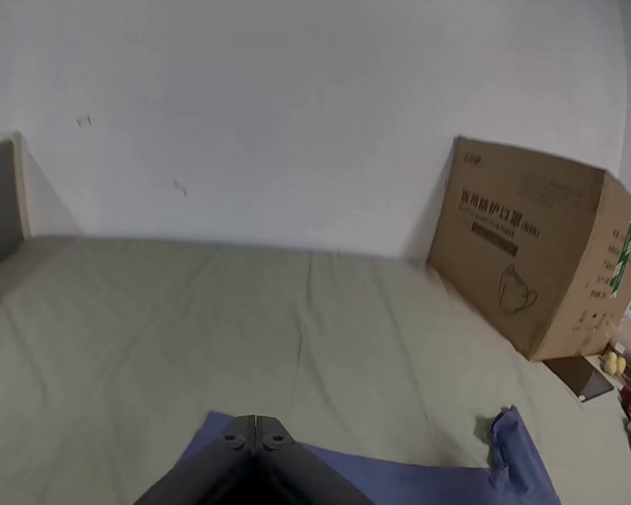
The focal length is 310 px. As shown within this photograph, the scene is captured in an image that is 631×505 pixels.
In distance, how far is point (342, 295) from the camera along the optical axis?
759 millimetres

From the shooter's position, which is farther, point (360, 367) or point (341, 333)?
point (341, 333)

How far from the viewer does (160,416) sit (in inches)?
12.87

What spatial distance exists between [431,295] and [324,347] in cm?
45.9

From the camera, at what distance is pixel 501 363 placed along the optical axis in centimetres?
61.0

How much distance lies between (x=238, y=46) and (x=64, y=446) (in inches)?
39.70

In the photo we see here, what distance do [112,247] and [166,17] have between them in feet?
2.39

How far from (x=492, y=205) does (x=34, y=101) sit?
1480mm

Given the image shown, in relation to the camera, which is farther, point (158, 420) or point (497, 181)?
point (497, 181)

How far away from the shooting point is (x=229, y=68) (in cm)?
79.1

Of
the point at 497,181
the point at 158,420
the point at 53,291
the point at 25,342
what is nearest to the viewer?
the point at 158,420

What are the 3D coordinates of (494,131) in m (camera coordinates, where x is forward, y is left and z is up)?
(1.051, -0.712, 0.477)

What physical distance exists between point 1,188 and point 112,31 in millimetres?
597

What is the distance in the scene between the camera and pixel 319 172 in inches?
38.40

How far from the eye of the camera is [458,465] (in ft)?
1.13

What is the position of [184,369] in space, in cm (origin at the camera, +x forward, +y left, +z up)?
(41.7, 19.6, -17.8)

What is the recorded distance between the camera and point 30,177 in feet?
2.36

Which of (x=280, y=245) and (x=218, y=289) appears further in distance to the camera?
(x=280, y=245)

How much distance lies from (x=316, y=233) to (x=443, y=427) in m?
0.74

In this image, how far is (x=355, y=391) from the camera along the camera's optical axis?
1.502ft

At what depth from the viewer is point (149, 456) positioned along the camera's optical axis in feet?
0.88

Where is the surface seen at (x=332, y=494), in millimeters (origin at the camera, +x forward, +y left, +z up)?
(60, -7, -58)

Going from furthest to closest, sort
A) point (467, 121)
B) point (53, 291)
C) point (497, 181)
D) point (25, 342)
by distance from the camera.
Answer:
point (467, 121), point (497, 181), point (53, 291), point (25, 342)
